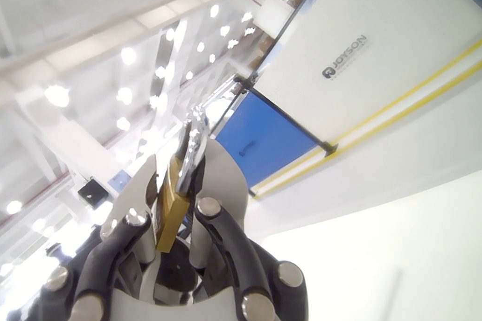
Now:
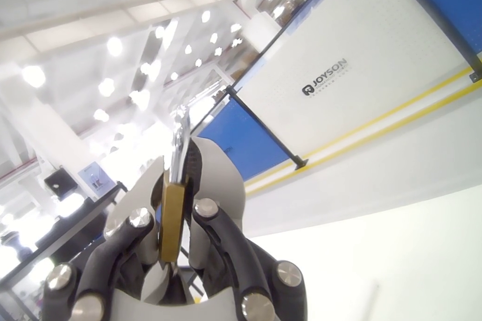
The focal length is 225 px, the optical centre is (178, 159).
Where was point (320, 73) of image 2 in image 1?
[339, 54]
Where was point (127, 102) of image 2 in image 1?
[146, 108]
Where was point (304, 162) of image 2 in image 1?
[334, 147]
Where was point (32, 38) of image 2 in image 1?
[51, 59]
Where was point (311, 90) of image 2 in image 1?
[332, 72]
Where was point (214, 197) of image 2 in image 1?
moved
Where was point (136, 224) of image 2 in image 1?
moved
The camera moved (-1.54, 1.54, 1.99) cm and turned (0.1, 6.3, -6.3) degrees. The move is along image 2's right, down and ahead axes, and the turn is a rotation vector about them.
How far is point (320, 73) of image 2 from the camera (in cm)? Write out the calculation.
Same point in image 1: (339, 54)
Lens distortion: too large to triangulate
Depth ≈ 192.7 cm
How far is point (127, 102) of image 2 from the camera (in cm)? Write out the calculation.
Same point in image 1: (146, 108)
Lens distortion: small
Without the rotation = (146, 108) rotated by (-0.1, -6.3, 6.3) degrees = (126, 103)
Shift in x = 126 - 127 = -1 px, too small to triangulate
Depth ≈ 720.6 cm
